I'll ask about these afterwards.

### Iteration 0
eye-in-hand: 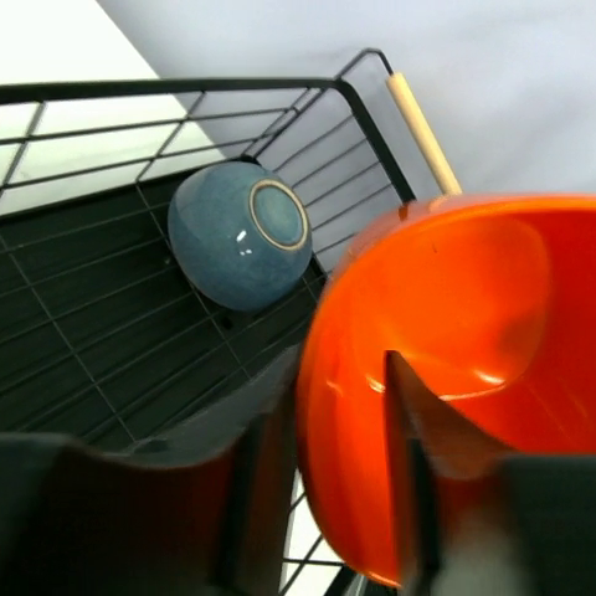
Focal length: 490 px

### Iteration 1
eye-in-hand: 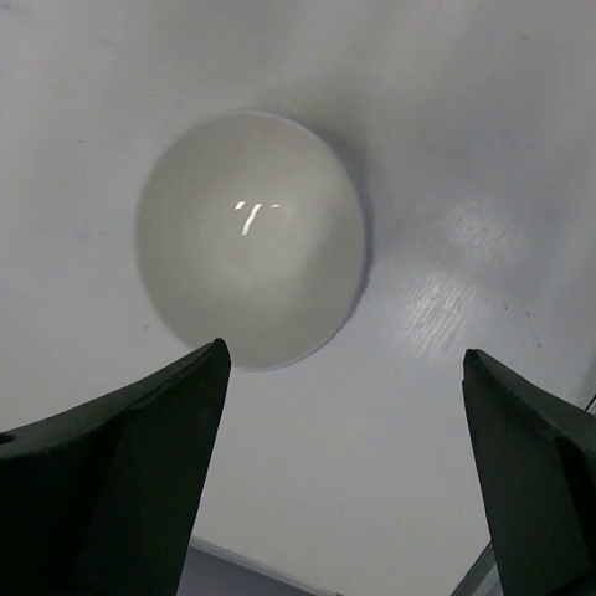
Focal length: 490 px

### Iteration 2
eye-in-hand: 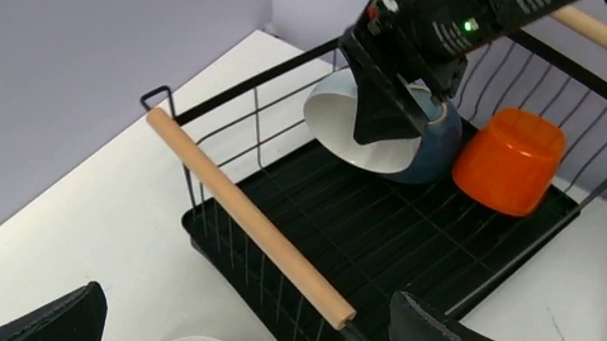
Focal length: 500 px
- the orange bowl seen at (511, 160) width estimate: 100 mm
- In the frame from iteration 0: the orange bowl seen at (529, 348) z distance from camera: 181 mm
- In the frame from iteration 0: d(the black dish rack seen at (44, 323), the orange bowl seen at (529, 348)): 330 mm
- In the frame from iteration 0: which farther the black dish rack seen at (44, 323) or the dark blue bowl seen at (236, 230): The dark blue bowl
